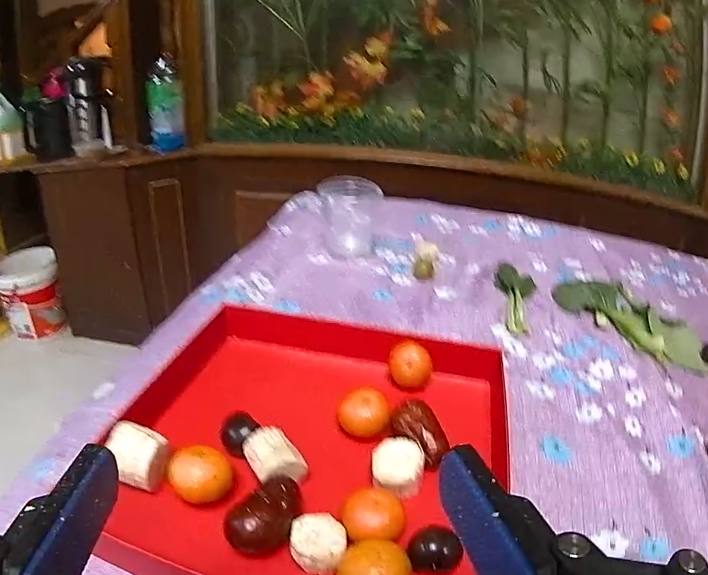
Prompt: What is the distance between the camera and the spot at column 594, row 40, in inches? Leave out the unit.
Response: 46.9

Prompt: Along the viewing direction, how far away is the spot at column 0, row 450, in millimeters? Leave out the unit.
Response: 1048

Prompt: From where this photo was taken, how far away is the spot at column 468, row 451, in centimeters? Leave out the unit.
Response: 10.6

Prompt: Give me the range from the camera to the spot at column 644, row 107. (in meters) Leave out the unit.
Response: 1.249

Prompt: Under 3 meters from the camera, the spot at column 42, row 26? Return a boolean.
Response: True

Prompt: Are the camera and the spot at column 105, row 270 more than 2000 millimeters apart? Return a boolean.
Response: False

